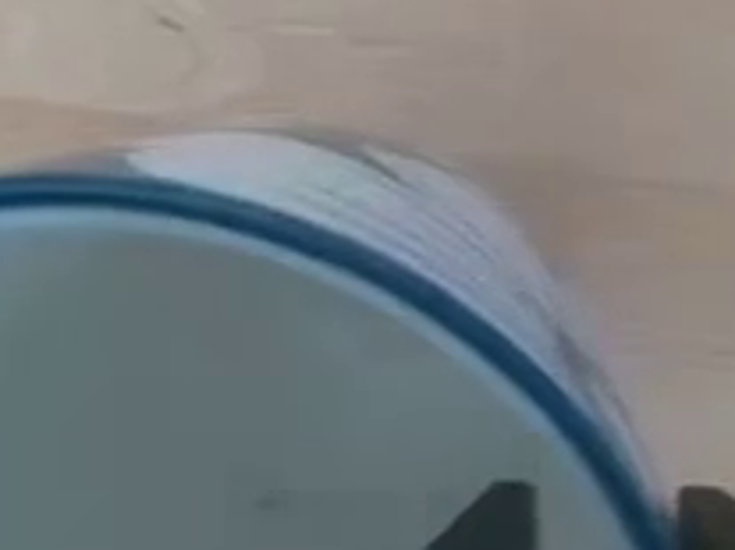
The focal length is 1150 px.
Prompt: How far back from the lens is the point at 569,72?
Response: 17.4 cm or so.

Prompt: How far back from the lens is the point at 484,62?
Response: 17.5 cm or so.

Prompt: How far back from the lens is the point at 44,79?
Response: 18.6 cm or so.

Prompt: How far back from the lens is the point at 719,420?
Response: 18.3 cm or so.

